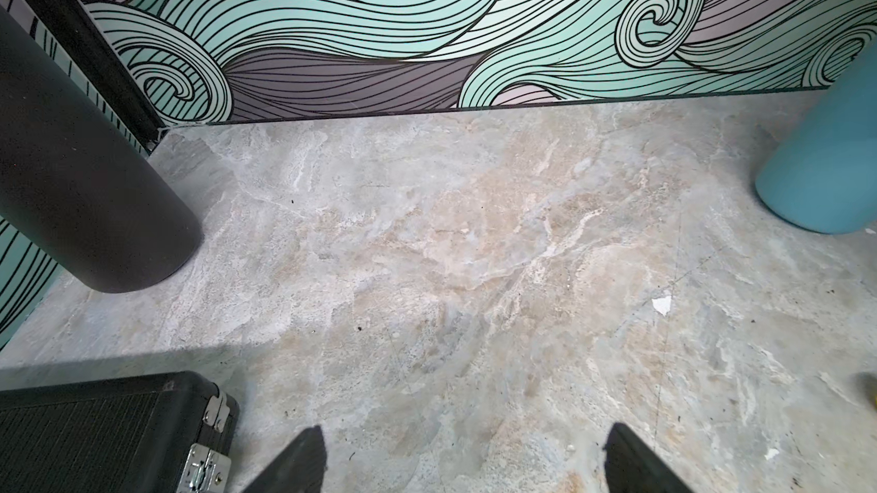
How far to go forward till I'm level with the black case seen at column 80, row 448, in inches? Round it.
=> approximately 2 in
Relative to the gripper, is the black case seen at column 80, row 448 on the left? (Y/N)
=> Y
